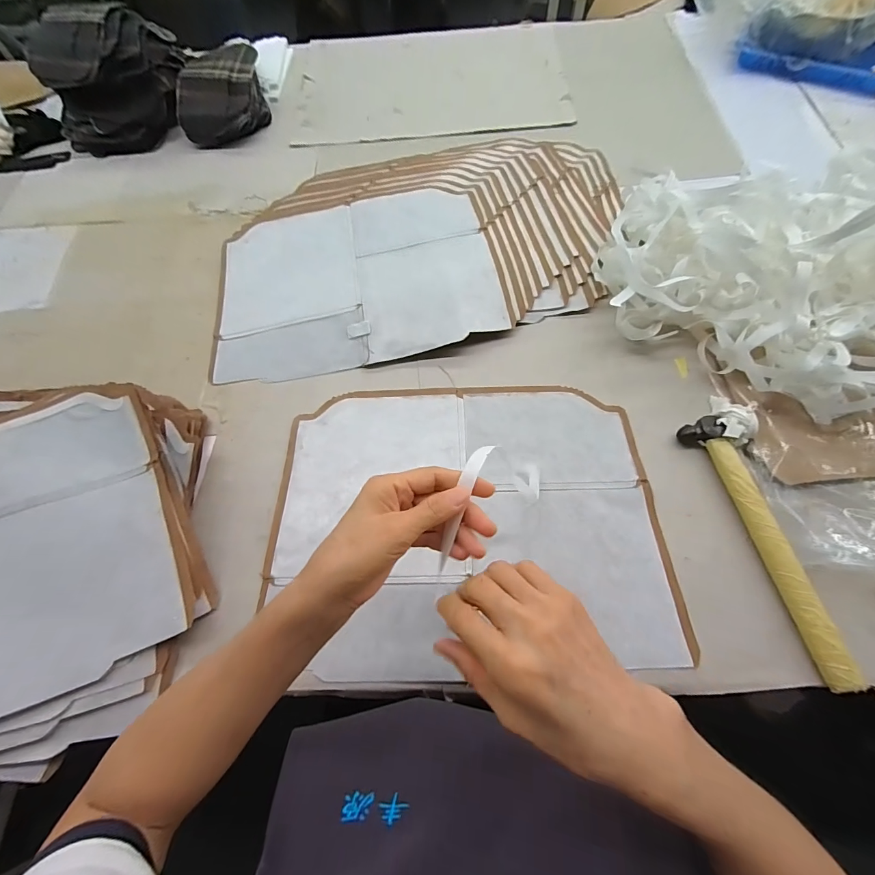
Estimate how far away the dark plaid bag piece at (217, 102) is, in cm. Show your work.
Edge pixels: (224, 44), (224, 147)
Actual size ≈ 20.2 cm
Size in the image = 147 - 44 = 103 px
Focal length ≈ 380 px
Distance from the camera = focal length · actual size / size in the image = 380 · 20.2 / 103 = 74.5 cm
